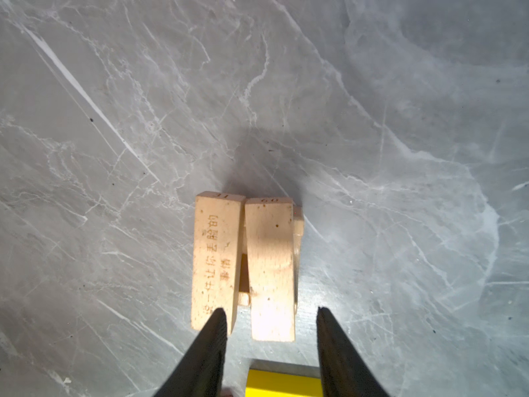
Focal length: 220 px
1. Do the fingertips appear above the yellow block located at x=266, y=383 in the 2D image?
Yes.
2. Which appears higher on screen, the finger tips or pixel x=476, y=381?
The finger tips.
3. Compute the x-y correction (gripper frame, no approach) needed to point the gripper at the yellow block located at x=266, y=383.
Left 2 millimeters, down 114 millimeters.
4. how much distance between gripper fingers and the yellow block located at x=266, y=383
118 millimeters.
